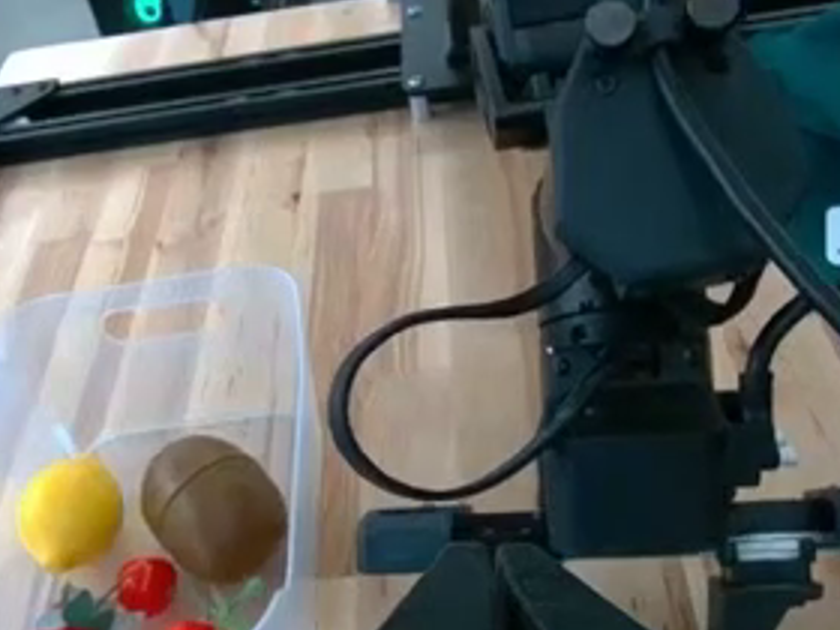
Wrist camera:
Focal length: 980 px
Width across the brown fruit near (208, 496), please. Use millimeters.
about 64 mm
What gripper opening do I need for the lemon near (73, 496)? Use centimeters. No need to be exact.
about 5 cm
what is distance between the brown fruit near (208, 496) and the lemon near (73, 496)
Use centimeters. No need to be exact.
about 7 cm
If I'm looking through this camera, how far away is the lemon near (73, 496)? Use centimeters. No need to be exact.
about 43 cm
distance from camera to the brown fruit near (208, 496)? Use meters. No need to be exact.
about 0.40 m
